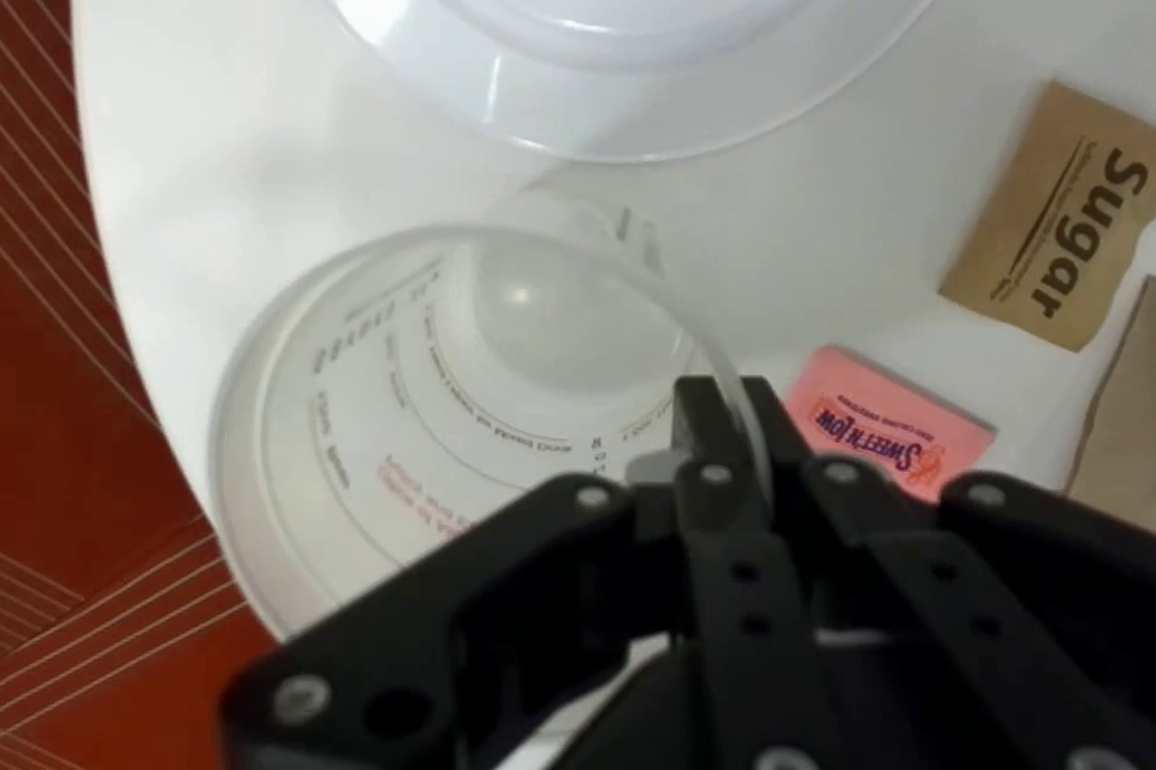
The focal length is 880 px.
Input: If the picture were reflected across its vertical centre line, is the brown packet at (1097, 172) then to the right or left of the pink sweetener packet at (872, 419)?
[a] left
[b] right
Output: [a]
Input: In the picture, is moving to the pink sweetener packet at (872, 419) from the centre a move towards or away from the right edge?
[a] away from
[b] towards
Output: [b]
